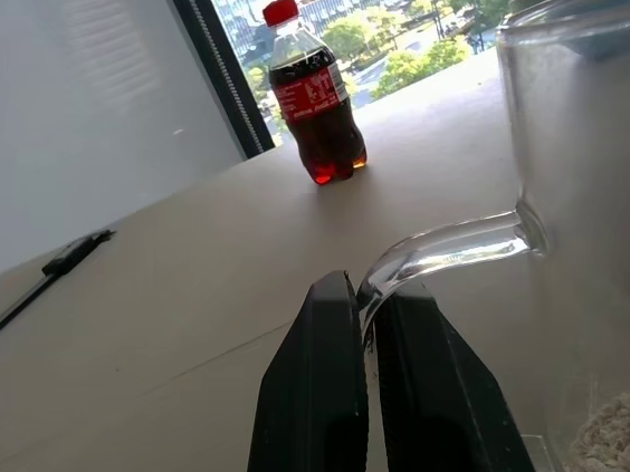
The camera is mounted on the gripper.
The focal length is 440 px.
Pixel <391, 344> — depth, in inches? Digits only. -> 2.9
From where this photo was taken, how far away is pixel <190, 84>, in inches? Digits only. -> 31.4
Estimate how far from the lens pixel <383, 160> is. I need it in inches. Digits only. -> 15.9
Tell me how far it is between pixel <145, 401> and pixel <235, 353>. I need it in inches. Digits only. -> 2.0
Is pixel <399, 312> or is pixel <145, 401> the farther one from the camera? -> pixel <145, 401>
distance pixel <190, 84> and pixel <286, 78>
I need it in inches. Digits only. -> 19.3
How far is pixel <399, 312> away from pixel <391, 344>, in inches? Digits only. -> 0.2
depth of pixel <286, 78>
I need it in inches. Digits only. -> 14.7
